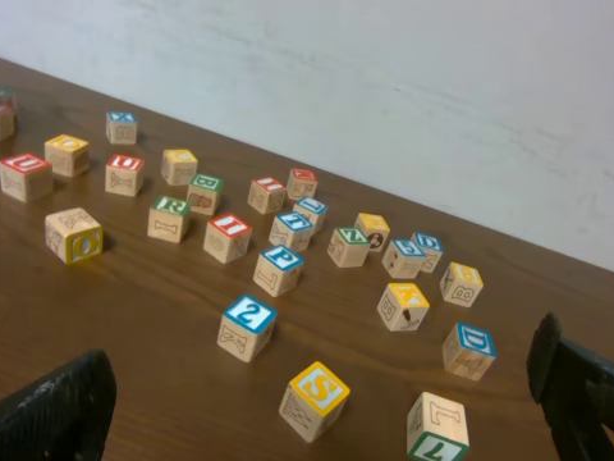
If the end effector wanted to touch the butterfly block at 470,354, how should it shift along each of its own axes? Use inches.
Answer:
Move 4.9 in to the right, 6.2 in down and 7.5 in forward.
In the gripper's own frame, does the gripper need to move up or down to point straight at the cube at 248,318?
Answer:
In the tool frame, pointing straight at the cube at 248,318 requires the gripper to move down.
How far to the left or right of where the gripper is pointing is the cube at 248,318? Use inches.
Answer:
1.8 in to the left.
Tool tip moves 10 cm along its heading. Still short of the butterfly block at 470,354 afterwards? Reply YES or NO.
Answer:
YES.
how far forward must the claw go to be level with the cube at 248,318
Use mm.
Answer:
Roughly 165 mm ahead of the tips.
